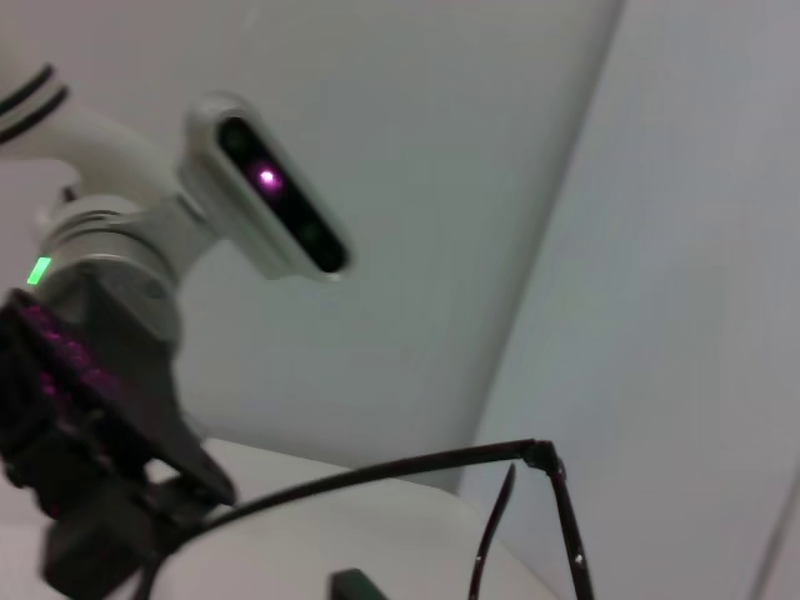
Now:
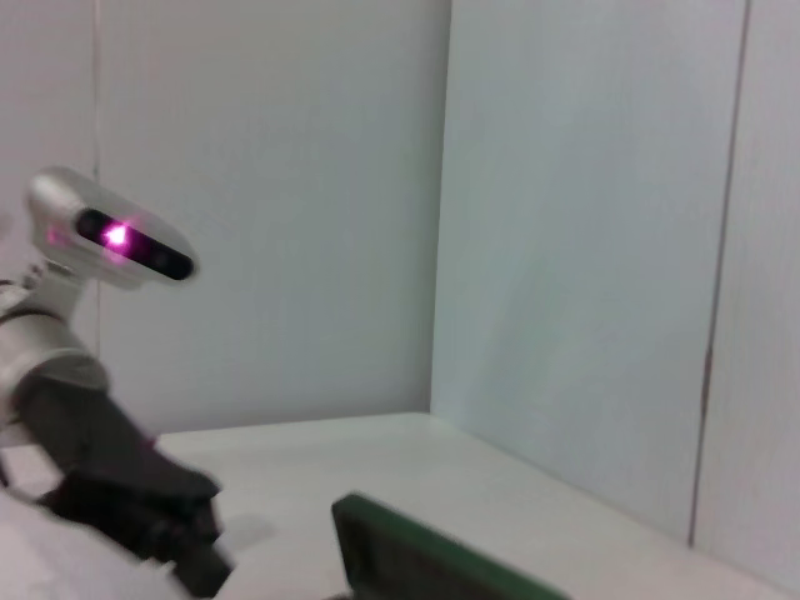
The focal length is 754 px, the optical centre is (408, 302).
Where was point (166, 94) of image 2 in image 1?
[284, 109]
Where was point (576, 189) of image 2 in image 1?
[664, 320]
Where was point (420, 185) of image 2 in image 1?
[501, 266]
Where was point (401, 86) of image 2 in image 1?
[512, 165]
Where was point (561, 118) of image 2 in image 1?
[668, 243]
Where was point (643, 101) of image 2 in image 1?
[761, 253]
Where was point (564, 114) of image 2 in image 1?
[672, 240]
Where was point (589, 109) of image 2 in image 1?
[700, 243]
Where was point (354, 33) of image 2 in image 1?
[482, 101]
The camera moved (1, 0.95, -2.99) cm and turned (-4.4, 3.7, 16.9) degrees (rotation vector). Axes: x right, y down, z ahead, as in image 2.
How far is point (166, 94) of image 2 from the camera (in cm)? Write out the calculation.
Same point in image 1: (284, 109)
Lens distortion: small
Without the rotation = (284, 109) rotated by (4.4, -3.7, -16.9) degrees = (169, 97)
Shift in x = 169 - 166 = 3 px, too small to triangulate
Estimated depth ~ 68.9 cm
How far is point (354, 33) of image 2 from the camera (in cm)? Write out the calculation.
Same point in image 1: (482, 101)
Lens distortion: small
Without the rotation = (482, 101) rotated by (4.4, -3.7, -16.9) degrees = (363, 33)
Shift in x = 363 - 354 = 9 px, too small to triangulate
Estimated depth ~ 76.4 cm
